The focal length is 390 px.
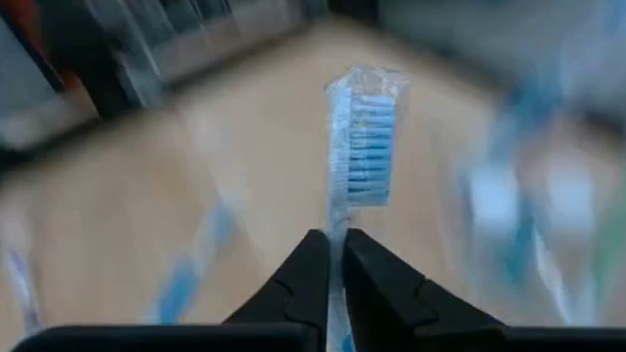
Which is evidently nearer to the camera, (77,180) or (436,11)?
(77,180)

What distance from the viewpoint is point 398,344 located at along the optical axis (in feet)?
0.205

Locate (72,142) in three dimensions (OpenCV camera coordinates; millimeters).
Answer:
(-348, -48, 547)

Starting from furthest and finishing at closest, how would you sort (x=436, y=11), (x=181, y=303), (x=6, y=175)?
(x=436, y=11)
(x=6, y=175)
(x=181, y=303)

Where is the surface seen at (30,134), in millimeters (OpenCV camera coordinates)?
(-422, -62, 559)

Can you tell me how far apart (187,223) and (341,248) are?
31.4 centimetres

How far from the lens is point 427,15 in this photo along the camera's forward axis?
2.555 meters

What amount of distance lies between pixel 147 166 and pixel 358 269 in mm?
447

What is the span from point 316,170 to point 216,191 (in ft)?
0.359

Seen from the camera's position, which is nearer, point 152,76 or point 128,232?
point 128,232

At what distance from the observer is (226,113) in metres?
0.530

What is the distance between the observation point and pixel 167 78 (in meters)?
0.620

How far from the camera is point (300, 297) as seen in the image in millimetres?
66

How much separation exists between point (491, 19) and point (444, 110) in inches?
87.82

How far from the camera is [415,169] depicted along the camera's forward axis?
377 mm

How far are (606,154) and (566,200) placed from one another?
68 millimetres

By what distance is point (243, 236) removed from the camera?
0.357 m

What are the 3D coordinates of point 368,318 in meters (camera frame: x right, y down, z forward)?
(0.011, 0.029, 0.078)

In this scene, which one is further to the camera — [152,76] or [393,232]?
[152,76]

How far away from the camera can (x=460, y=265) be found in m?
0.293

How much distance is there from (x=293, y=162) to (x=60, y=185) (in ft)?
1.021

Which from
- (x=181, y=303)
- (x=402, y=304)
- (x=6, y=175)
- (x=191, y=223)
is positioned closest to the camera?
(x=402, y=304)

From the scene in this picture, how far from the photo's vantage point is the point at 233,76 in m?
0.605
